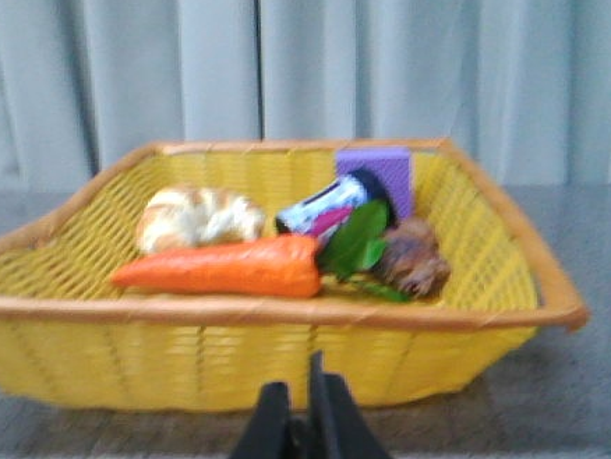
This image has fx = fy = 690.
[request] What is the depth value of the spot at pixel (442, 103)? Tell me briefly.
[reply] Roughly 76.6 centimetres.
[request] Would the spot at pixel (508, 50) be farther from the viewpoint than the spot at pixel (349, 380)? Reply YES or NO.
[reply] YES
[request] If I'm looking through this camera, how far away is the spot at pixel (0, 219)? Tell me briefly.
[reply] About 68.9 centimetres.
